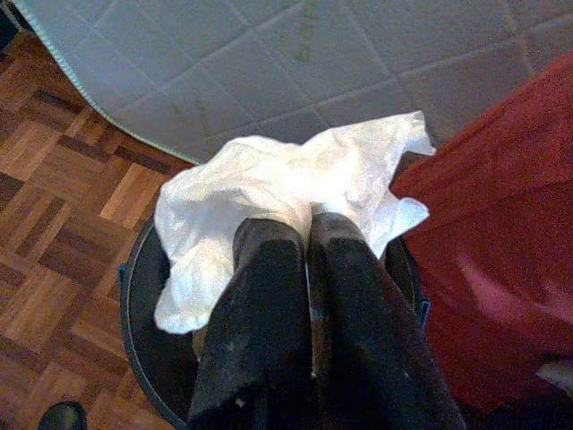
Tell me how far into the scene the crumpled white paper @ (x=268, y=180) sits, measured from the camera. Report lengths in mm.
around 106mm
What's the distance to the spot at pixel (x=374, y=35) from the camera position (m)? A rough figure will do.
around 0.31m
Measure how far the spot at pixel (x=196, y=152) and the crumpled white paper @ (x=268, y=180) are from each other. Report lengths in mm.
around 615mm
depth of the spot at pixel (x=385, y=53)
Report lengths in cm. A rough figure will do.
around 32cm
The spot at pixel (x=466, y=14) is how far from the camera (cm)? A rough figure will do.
around 27cm
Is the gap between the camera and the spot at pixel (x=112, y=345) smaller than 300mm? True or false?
false
